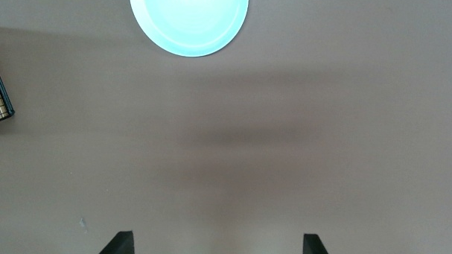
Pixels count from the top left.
In 3D, how far are the fingertips from the plate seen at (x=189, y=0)?
About 41.3 cm straight-line.

